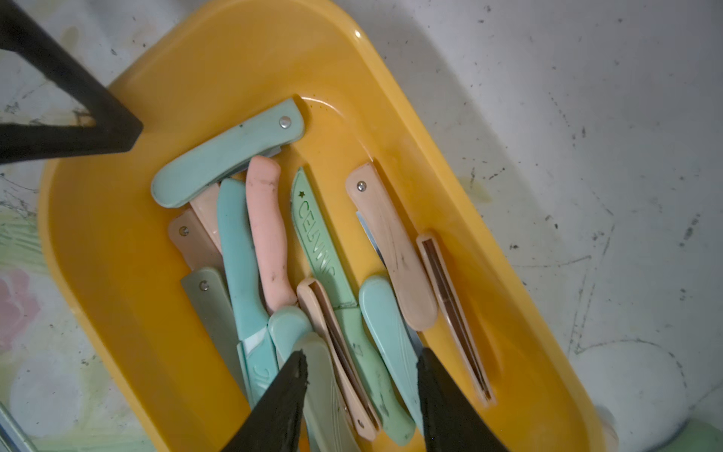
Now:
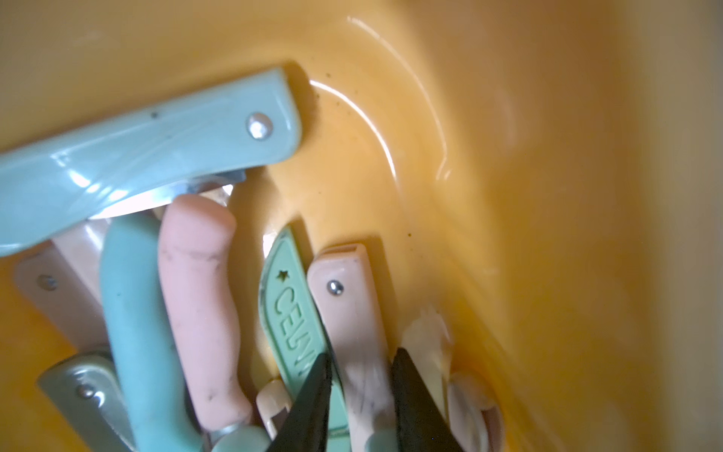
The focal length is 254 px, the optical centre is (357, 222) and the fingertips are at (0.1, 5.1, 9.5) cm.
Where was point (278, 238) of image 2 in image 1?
[297, 172]
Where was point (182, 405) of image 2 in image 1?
[257, 289]
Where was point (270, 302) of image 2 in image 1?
[296, 211]
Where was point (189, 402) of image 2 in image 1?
[261, 285]
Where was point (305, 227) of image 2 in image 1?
[313, 171]
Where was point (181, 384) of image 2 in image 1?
[256, 273]
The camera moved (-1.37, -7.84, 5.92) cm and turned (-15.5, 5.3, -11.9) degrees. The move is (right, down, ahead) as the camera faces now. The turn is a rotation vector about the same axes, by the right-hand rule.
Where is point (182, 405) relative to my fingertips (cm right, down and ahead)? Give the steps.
In image 1: (257, 289)
Lens distortion: small
Corrected for the turn = (257, 289) rotated by (15.5, -5.3, 11.9) degrees = (227, 196)
Disparity in y = 196 - 405 = -209 px
Pixels from centre = 196 - 222 = -26 px
Depth = (focal length * move down - pixels from centre * move ahead) / disparity = (254 * (-7.84) - (-26) * 5.92) / (-209) = (-1991.36 - (-153.92)) / (-209) = -1837.44 / (-209) = 8.8 cm
Right of the camera ~ -6.1 cm
Down from the camera ~ 5.9 cm
From the fingertips = (right, down, depth) - fingertips = (-6.1, 5.9, 8.8) - (0.1, 5.1, 9.5) = (-6.2, 0.8, -0.7) cm
Is that point where the fingertips would close? no
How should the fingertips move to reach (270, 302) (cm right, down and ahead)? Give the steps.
In image 1: (296, 211)
Lens distortion: small
Corrected for the turn = (296, 211) rotated by (15.5, -5.3, 11.9) degrees = (278, 122)
Disparity in y = 122 - 302 = -180 px
Pixels from centre = 122 - 222 = -100 px
Depth = (focal length * move down - pixels from centre * move ahead) / disparity = (254 * (-7.84) - (-100) * 5.92) / (-180) = (-1991.36 - (-592)) / (-180) = -1399.36 / (-180) = 7.8 cm
Right of the camera ~ -2.7 cm
Down from the camera ~ 2.3 cm
From the fingertips = (right, down, depth) - fingertips = (-2.7, 2.3, 7.8) - (0.1, 5.1, 9.5) = (-2.8, -2.8, -1.7) cm
Is that point where the fingertips would close? no
